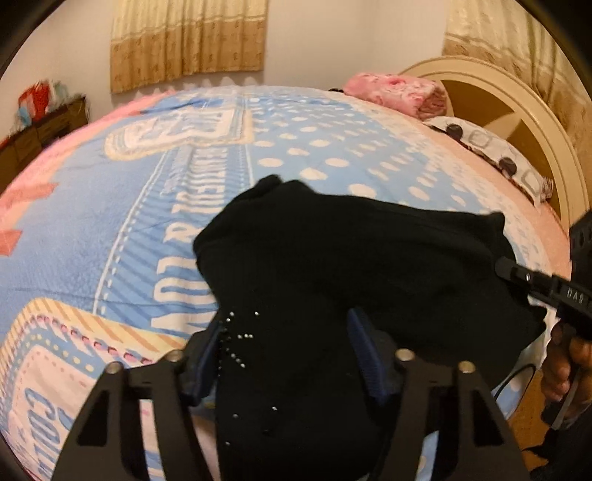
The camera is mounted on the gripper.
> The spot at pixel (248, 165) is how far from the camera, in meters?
0.258m.
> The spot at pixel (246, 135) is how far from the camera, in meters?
0.340m.
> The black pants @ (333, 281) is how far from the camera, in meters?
0.119m.
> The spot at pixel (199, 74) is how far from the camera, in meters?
1.487m.
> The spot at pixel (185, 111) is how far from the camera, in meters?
0.462m.
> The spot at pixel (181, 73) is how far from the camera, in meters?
1.377m.
